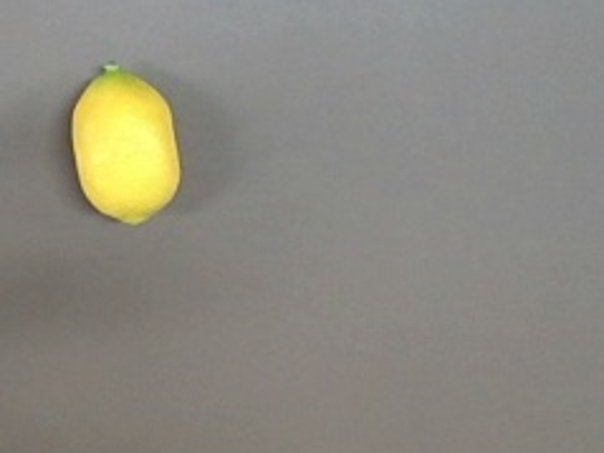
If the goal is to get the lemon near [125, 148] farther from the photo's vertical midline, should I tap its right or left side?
Right
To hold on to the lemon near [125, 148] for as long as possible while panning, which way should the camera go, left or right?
Left
